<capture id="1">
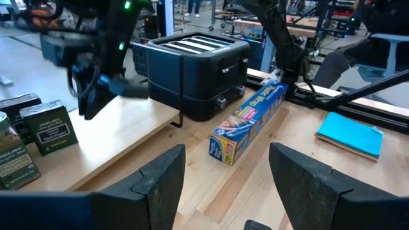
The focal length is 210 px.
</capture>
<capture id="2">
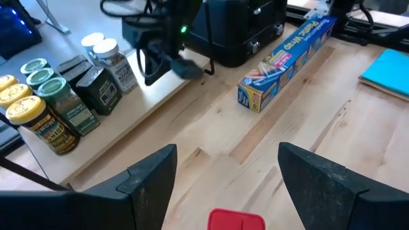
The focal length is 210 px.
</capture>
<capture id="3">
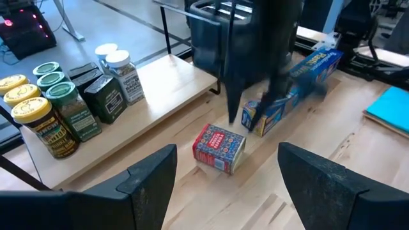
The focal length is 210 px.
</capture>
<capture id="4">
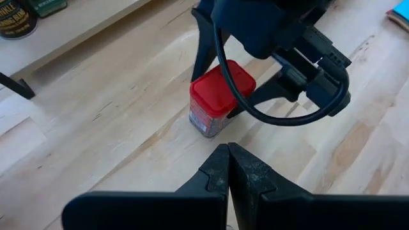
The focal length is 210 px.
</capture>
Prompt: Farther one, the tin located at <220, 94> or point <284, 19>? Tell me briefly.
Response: The tin located at <220, 94> is more distant.

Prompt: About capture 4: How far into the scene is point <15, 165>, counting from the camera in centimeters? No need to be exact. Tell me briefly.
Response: Roughly 25 centimetres.

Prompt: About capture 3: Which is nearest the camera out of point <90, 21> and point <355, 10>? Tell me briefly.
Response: Point <355, 10> is closest.

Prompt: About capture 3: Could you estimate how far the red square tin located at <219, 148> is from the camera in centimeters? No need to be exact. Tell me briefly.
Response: Looks like 36 centimetres.

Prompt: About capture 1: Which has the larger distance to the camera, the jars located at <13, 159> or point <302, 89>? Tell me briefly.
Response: Point <302, 89> is further.

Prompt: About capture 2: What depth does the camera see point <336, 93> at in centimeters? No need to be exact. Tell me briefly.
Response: The depth is 45 centimetres.

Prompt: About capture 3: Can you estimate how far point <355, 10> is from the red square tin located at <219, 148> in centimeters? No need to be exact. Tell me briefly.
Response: 48 centimetres or so.

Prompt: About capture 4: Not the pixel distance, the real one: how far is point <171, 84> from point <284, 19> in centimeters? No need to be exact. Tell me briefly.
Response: It comes to 22 centimetres.

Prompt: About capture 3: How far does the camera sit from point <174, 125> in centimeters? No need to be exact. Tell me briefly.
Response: Its depth is about 47 centimetres.

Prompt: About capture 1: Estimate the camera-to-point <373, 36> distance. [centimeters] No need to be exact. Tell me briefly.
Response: Roughly 176 centimetres from the viewpoint.

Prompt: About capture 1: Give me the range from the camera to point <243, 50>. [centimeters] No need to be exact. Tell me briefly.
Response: 58 centimetres from the camera.

